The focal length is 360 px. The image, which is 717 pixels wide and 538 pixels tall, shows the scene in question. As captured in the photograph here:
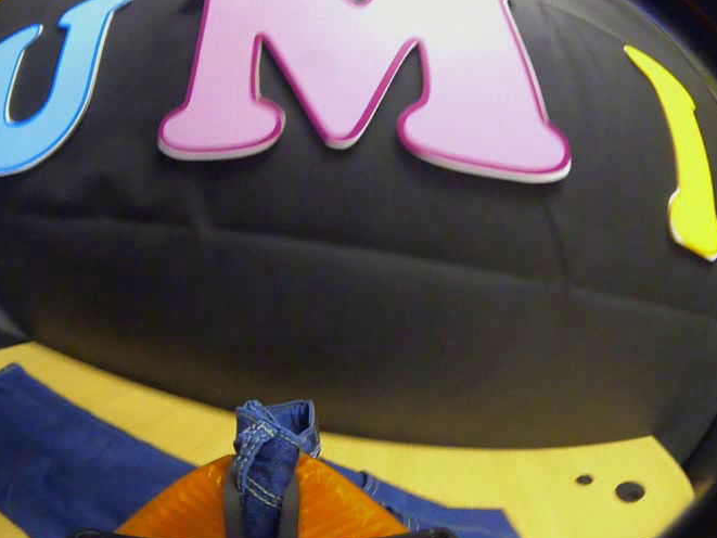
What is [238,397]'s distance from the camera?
1.221 ft

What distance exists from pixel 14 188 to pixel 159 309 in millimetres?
316

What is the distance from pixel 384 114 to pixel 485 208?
127mm

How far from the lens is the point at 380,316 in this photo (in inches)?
12.68

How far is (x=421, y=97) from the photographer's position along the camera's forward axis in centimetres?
27.8

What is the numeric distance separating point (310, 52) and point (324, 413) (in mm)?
429

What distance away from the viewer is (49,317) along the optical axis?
0.37 metres

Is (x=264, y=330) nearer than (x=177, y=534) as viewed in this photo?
No

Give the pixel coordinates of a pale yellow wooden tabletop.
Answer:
(538, 501)

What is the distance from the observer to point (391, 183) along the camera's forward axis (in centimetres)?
29.5

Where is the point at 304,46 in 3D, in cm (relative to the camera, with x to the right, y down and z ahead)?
(-3.2, -24.6, 27.1)

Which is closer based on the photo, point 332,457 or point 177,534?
point 177,534

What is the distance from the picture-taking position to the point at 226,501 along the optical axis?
0.255 feet

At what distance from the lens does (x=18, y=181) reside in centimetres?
29.0

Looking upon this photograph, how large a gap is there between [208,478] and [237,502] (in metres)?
0.02

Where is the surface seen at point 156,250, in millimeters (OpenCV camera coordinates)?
(-209, -26, 319)

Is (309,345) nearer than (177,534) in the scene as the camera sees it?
No

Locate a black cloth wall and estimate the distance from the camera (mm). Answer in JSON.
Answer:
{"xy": [257, 307], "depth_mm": 330}

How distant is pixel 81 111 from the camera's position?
0.27 metres
